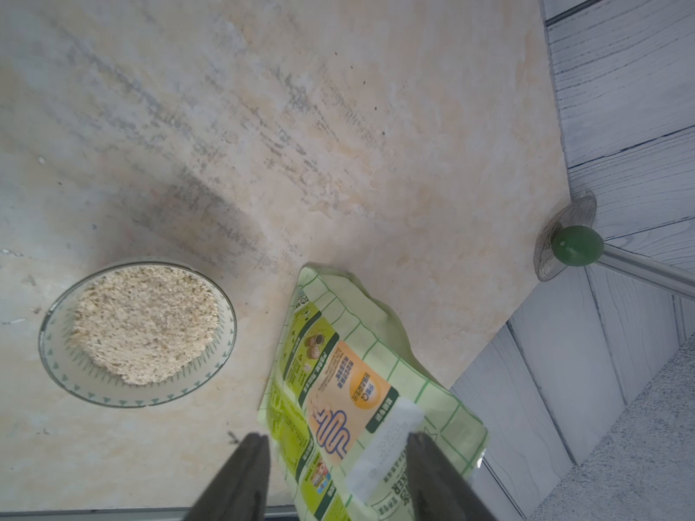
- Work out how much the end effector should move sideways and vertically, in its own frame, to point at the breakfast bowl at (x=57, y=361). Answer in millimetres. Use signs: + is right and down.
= (-173, 43)
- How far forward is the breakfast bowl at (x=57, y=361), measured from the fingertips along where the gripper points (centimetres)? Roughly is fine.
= 8
